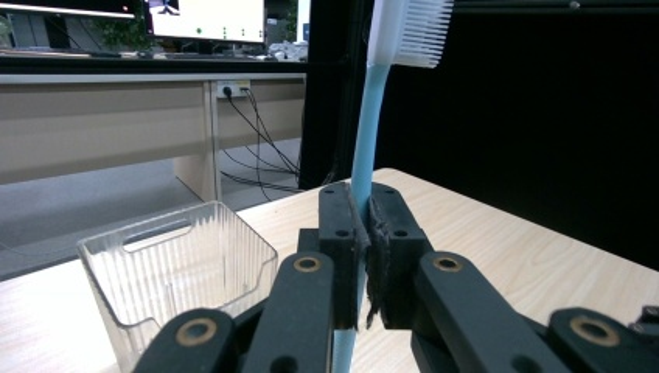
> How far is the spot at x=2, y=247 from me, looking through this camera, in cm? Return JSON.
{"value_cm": 136.2}
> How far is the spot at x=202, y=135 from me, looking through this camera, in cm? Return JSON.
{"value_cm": 157.9}
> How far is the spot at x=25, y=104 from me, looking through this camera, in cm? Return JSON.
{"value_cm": 111.4}
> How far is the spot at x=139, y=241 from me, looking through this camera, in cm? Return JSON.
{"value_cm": 25.9}
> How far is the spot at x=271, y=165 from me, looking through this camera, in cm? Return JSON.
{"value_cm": 213.2}
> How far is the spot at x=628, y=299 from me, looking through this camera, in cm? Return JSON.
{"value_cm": 39.9}
